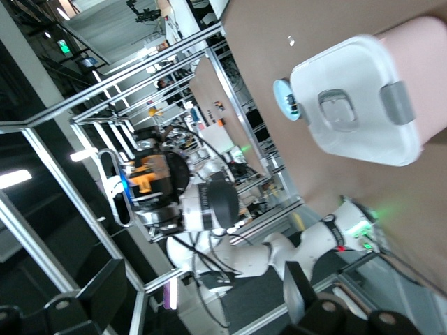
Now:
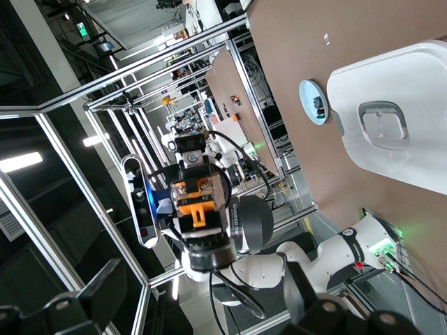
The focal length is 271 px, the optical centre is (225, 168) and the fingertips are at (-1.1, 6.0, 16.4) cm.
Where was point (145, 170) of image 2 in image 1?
[118, 162]
